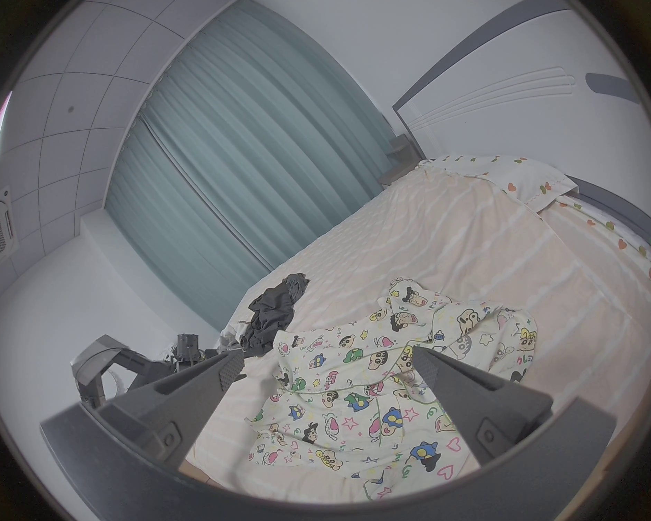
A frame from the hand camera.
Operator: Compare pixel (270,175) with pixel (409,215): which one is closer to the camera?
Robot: Pixel (409,215), by the look of it.
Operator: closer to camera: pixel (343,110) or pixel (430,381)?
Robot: Pixel (430,381) is the nearer one.
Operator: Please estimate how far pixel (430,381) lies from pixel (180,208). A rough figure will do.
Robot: My estimate is 2.3 m.
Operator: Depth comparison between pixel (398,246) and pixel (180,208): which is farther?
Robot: I think pixel (180,208).
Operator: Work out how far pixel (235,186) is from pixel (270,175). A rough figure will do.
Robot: roughly 0.4 m
